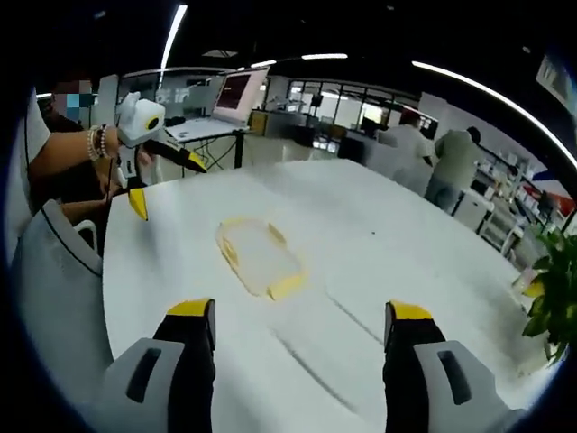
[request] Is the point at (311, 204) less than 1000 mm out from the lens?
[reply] Yes.
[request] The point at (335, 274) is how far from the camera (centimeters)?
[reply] ~32.9 cm.
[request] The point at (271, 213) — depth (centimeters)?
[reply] ~46.0 cm.
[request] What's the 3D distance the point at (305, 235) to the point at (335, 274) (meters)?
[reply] ~0.115 m.
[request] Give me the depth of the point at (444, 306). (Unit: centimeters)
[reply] ~28.1 cm.
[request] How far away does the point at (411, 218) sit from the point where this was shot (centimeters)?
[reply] ~59.2 cm.
